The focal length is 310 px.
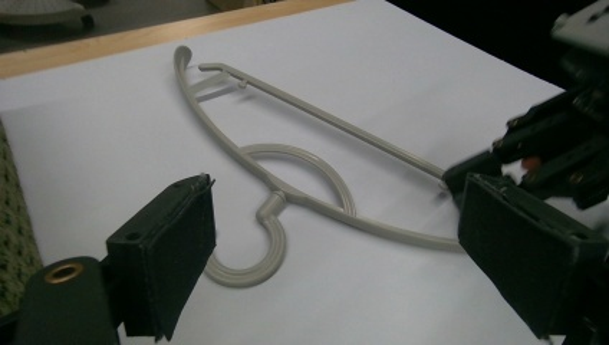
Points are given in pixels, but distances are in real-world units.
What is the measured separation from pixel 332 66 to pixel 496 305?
0.322 meters

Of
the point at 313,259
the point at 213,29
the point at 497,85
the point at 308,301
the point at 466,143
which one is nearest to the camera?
the point at 308,301

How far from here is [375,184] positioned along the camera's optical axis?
287 mm

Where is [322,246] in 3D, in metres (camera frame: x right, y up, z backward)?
(0.013, -0.057, -0.240)

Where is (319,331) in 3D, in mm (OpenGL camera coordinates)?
(9, -102, -199)

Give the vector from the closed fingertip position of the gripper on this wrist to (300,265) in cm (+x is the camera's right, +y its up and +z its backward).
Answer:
(-1.3, -6.0, -11.4)

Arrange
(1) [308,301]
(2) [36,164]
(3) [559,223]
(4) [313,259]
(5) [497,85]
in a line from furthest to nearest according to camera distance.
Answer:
(5) [497,85], (2) [36,164], (4) [313,259], (1) [308,301], (3) [559,223]

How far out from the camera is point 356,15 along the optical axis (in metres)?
0.539

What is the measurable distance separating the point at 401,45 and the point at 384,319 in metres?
0.413

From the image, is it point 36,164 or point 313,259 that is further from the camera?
point 36,164

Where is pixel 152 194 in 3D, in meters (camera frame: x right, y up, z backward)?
(-0.124, -0.018, -0.253)

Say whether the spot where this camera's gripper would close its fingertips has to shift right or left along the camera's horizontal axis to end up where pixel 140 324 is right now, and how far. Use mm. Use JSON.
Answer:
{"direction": "left", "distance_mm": 44}

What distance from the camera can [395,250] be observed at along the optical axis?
0.800 feet

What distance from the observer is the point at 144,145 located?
286mm

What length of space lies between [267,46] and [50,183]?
0.987 ft

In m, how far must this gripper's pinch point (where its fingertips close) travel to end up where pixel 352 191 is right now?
0.169

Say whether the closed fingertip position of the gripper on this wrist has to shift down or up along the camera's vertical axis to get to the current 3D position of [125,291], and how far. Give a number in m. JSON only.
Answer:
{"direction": "down", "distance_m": 0.017}

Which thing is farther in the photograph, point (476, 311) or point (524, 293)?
point (476, 311)

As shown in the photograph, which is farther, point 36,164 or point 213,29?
point 213,29

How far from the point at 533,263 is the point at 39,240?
0.922 ft

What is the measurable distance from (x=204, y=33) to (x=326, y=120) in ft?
0.873

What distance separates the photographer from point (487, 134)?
35.6 centimetres

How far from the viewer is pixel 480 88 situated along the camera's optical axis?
42.1 centimetres

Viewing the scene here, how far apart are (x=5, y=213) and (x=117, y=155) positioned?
94 mm

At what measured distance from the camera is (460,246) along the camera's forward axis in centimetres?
24.8

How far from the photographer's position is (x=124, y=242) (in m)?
0.061

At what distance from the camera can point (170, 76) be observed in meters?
0.360
